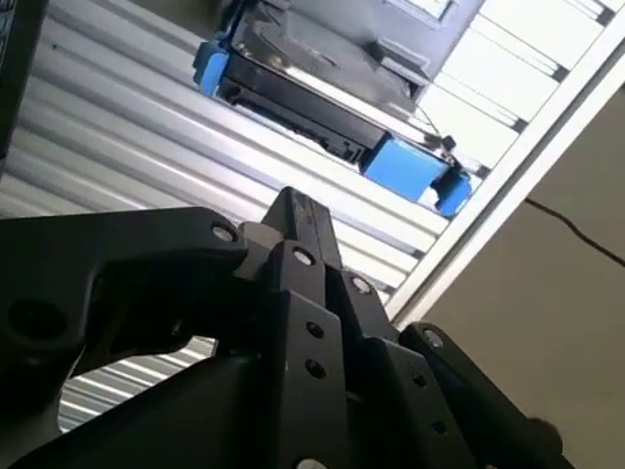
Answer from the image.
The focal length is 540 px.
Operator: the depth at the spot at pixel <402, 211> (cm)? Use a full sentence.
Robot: From the viewpoint of this photo, the spot at pixel <402, 211> is 41 centimeters away.
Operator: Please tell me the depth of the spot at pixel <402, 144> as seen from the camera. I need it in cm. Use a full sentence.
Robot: The spot at pixel <402, 144> sits 21 centimeters from the camera.
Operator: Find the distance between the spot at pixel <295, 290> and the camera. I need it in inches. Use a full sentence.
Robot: The distance between the lens and the spot at pixel <295, 290> is 4 inches.
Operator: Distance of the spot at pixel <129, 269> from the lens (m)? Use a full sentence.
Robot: The depth of the spot at pixel <129, 269> is 0.09 meters.
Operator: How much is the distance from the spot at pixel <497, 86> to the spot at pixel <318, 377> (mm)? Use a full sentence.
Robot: The 3D distance between the spot at pixel <497, 86> and the spot at pixel <318, 377> comes to 324 millimeters.
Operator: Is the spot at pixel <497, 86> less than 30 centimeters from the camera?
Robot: no
